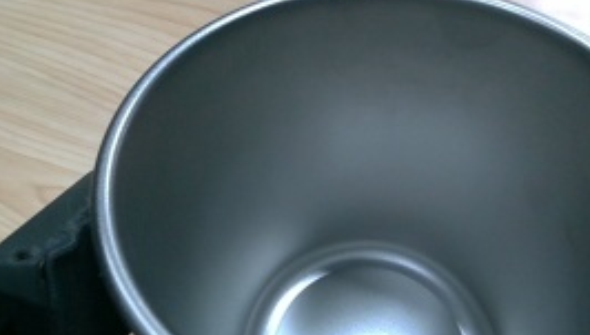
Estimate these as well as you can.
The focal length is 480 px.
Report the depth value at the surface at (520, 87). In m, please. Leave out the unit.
0.090

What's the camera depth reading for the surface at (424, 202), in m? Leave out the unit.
0.110

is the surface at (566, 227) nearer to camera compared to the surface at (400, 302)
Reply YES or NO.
YES

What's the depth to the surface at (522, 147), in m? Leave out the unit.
0.092

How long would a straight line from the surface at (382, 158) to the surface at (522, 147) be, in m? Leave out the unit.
0.031

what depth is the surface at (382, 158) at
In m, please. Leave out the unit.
0.110

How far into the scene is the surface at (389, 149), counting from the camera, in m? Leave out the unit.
0.109

